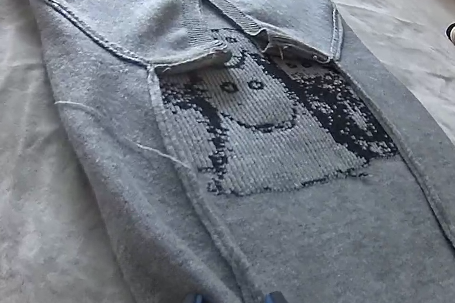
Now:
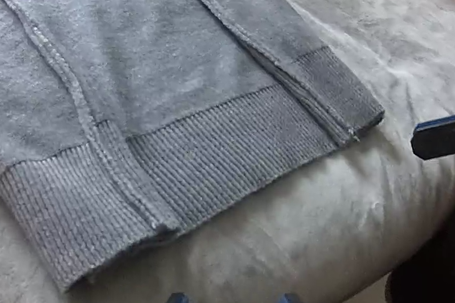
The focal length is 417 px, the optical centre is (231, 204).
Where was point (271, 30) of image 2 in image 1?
out of view
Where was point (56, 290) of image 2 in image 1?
out of view
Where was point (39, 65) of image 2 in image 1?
out of view
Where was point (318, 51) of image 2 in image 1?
out of view
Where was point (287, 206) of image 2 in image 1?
out of view
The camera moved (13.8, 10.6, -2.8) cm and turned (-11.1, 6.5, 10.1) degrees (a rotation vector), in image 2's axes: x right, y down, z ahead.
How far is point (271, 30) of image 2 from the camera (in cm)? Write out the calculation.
Match in image 1: out of view, so can't triangulate
Depth by eye: about 29.9 cm
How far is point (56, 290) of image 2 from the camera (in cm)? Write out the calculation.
Match in image 1: out of view, so can't triangulate
Depth by eye: about 17.2 cm
